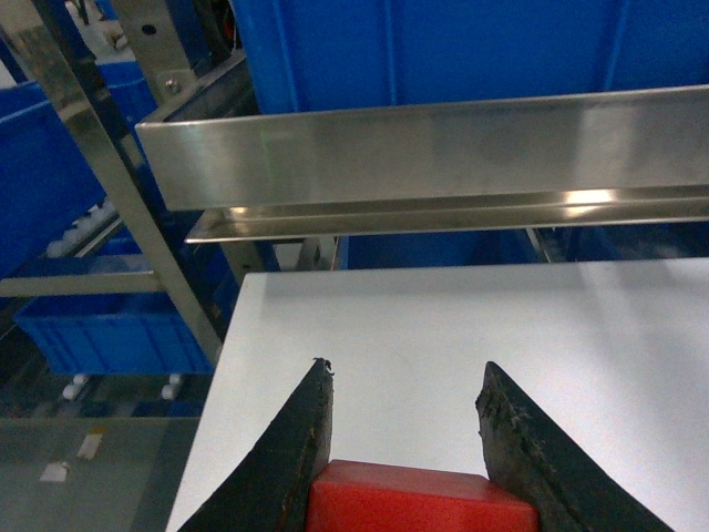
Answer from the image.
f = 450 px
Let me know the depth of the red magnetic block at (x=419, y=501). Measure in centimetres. 6.7
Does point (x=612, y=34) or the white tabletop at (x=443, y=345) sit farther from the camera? white tabletop at (x=443, y=345)
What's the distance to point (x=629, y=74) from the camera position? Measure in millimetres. 286
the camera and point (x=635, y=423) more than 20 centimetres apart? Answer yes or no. yes
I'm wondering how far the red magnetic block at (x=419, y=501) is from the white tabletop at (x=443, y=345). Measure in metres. 0.318
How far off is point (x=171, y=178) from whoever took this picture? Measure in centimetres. 34.0
